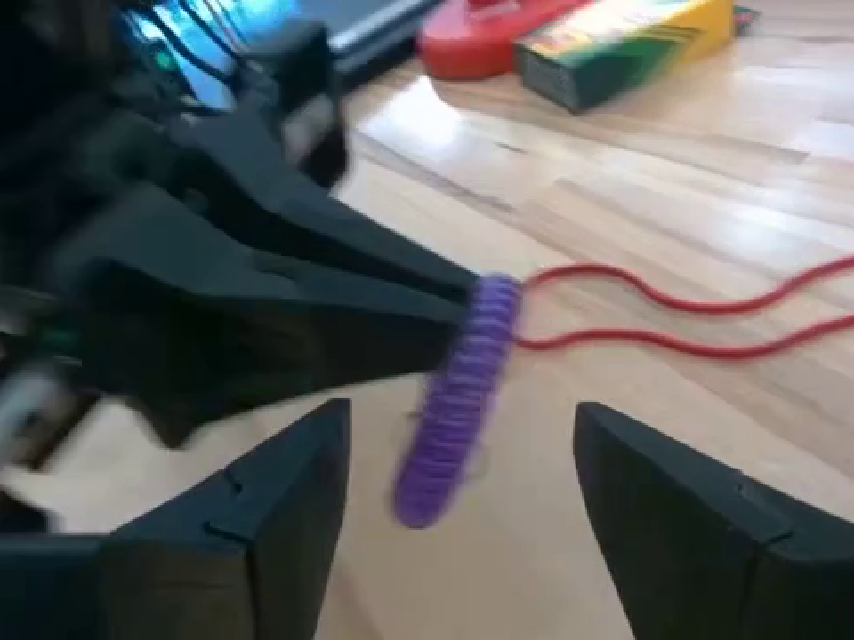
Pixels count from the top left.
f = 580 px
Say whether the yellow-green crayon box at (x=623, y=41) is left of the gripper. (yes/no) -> No.
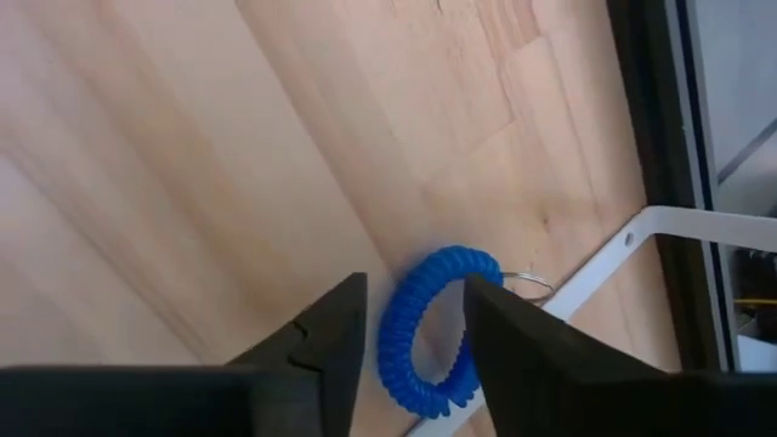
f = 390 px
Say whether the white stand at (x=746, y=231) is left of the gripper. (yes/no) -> No.
